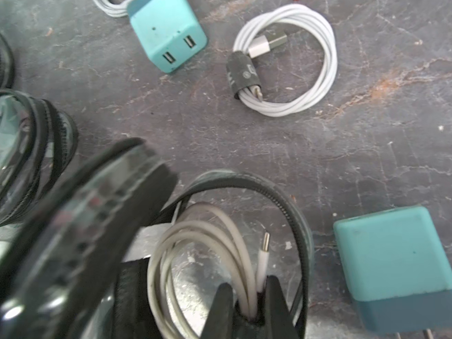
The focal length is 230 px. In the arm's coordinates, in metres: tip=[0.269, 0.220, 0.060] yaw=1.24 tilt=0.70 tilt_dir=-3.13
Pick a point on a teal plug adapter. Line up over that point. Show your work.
Teal plug adapter: at (161, 16)
Where the gripper would land: (243, 299)
Gap right in the picture ≈ -0.062 m
Gap up in the picture ≈ 0.153 m
Picture right, in the arm's axes = (cos(yaw), sin(yaw)) = (cos(1.24), sin(1.24)) = (0.325, 0.946)
Picture up, in the arm's axes = (-sin(yaw), cos(yaw)) = (-0.946, 0.325)
Move = gap right * picture right + gap up * picture up = -0.062 * (0.325, 0.946) + 0.153 * (-0.946, 0.325) = (-0.165, -0.009) m
Goal = tip + move = (0.269, 0.220) + (-0.165, -0.009) = (0.104, 0.211) m
Distance to move = sqrt((-0.165)^2 + (-0.009)^2) = 0.165 m
Lined up already (within 0.02 m)? 0.165 >= 0.02, so no
